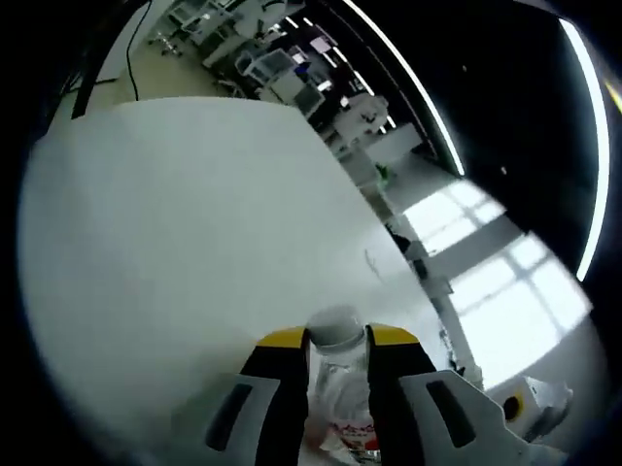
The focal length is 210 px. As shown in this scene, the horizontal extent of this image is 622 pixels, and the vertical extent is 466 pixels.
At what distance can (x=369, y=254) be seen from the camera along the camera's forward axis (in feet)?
1.74

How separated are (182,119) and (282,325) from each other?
0.24m

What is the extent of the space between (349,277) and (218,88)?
2780 mm

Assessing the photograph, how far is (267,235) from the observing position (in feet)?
0.69

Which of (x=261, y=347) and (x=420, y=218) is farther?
(x=420, y=218)

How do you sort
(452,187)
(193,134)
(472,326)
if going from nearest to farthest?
(193,134) < (472,326) < (452,187)

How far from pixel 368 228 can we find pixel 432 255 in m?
3.00

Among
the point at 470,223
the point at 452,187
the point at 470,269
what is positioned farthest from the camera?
the point at 452,187

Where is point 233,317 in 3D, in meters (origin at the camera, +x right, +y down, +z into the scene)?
(-0.070, 0.056, 0.127)

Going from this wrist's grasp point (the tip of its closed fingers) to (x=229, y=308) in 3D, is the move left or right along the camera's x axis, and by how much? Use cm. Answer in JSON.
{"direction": "left", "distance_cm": 7.0}

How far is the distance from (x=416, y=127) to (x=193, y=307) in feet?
20.35

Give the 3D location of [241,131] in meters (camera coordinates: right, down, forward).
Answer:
(-0.140, -0.167, 0.267)

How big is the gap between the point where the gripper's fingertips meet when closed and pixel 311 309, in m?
0.09

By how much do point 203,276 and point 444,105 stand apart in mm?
4574

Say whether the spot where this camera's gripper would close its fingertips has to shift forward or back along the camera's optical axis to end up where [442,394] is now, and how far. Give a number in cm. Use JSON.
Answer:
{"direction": "back", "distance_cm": 8.0}

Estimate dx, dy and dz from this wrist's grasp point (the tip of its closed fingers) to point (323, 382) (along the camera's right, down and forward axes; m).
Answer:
(-0.006, 0.083, 0.034)

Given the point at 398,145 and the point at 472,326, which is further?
the point at 398,145

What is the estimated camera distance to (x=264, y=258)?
19.0 cm

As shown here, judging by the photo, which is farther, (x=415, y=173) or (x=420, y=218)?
(x=415, y=173)

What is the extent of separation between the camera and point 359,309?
0.31 m

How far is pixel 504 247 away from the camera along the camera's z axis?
2.33 m

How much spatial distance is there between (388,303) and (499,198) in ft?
13.21

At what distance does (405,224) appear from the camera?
13.849 feet

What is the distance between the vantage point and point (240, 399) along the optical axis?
0.150 feet

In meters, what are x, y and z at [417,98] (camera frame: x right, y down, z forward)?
(2.035, -3.360, 3.774)

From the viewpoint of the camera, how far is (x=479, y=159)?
3.21 m

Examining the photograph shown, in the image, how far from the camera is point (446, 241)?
10.613 ft
